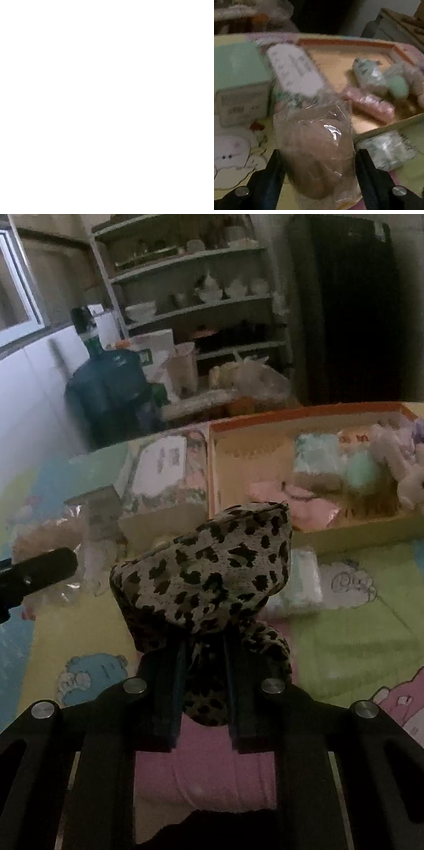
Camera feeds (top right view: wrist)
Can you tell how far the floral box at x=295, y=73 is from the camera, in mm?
243
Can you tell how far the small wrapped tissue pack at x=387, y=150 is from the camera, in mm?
246
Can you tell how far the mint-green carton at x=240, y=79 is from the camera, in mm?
198
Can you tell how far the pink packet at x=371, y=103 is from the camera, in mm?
308
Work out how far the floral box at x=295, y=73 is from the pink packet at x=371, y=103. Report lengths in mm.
136
